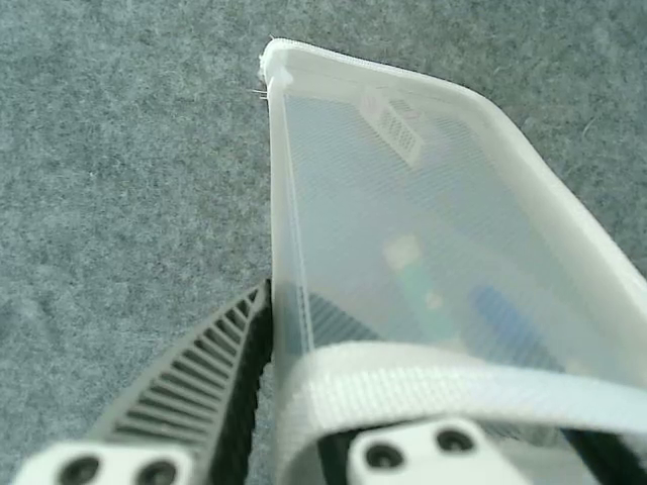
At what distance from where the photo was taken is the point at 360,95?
0.796ft

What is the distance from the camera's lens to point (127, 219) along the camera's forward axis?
0.754 feet

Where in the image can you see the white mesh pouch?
(404,202)

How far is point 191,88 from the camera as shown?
9.07 inches

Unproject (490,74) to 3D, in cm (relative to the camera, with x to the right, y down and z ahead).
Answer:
(9.1, -9.4, 24.9)

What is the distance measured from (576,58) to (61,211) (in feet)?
0.933

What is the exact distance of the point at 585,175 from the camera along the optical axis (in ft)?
0.848

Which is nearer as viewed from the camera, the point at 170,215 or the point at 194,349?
the point at 194,349

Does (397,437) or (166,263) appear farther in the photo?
(166,263)

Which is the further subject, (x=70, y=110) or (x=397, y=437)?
(x=70, y=110)

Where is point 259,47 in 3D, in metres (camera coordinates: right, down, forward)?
(-0.032, -0.101, 0.234)

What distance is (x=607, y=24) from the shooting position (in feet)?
0.832

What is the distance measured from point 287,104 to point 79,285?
13.9 centimetres

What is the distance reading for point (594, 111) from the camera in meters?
0.256

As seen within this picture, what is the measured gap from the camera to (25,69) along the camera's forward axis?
0.722 ft

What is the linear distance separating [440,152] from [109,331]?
0.630 ft

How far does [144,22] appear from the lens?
0.742 feet

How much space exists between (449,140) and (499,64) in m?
0.054

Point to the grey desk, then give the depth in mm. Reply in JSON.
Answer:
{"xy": [122, 152], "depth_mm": 228}
